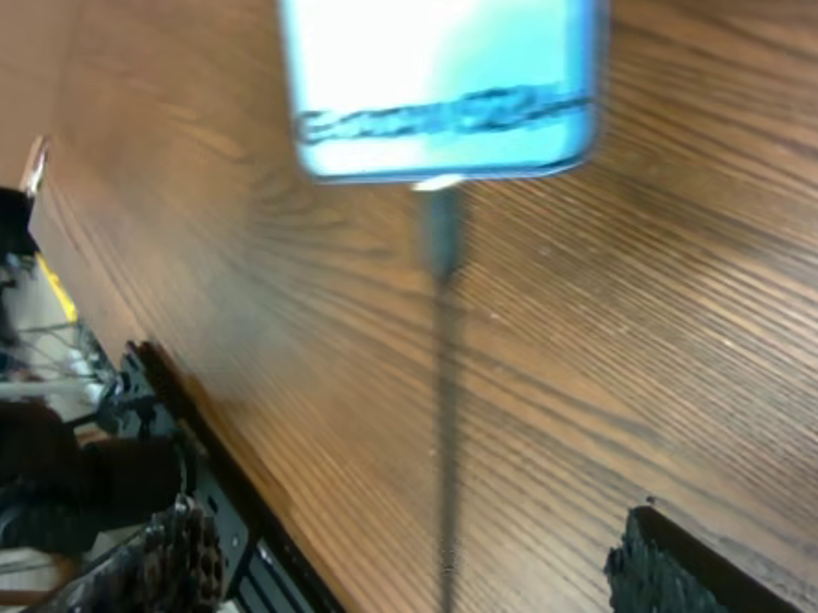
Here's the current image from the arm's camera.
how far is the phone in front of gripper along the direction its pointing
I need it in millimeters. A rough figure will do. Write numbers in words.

sixty-seven millimetres

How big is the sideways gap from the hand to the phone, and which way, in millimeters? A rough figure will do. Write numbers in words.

three millimetres to the right

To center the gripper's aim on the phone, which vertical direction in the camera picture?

up

